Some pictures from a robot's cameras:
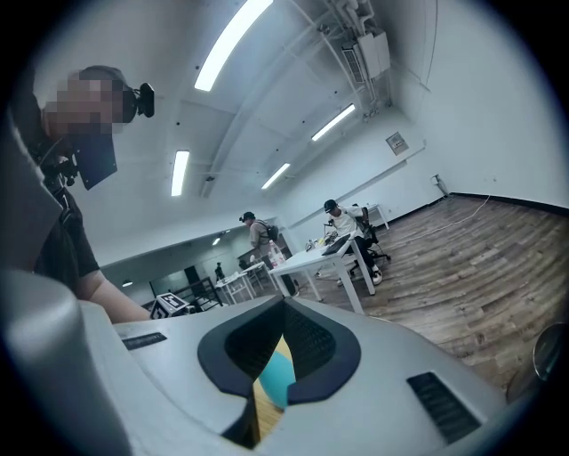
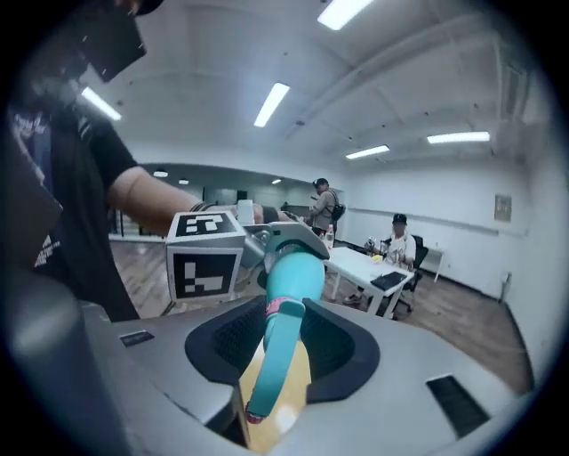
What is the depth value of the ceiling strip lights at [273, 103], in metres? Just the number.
1.76
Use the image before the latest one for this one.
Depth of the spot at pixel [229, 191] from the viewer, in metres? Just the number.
4.87
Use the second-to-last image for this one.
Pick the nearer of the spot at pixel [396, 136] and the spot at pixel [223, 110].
spot at pixel [223, 110]
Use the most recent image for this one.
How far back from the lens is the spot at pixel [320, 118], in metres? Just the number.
2.94
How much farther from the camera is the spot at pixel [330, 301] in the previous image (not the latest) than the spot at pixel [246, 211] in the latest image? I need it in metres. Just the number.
1.53
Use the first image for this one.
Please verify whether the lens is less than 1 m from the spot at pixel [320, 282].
No
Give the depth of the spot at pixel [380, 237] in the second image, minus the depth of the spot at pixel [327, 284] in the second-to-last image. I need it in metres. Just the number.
1.96
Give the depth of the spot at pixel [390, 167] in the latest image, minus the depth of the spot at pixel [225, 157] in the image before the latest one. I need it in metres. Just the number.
0.67
